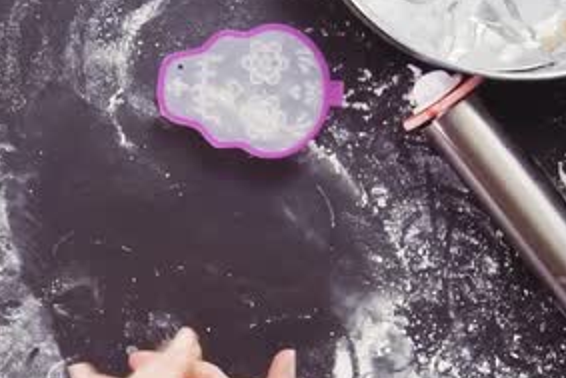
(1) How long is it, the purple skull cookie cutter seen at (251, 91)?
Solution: approximately 0.116 meters
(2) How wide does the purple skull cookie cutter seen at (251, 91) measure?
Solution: approximately 0.077 meters
